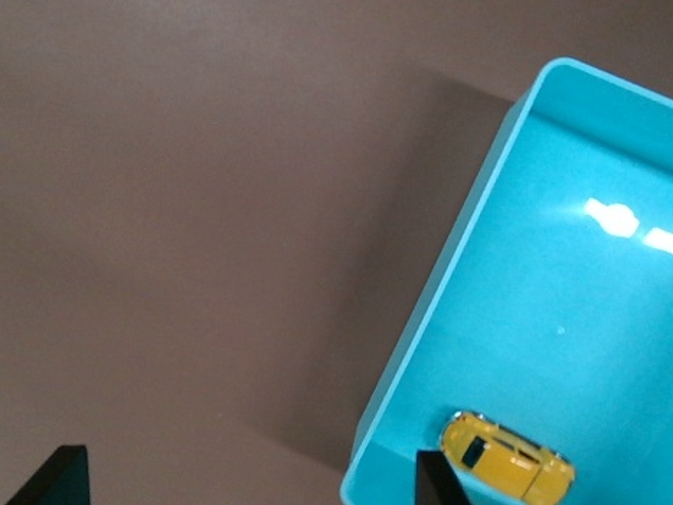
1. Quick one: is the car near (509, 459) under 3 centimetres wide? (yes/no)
no
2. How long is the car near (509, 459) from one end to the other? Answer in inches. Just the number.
4.1
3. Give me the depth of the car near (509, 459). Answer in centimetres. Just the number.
42.9
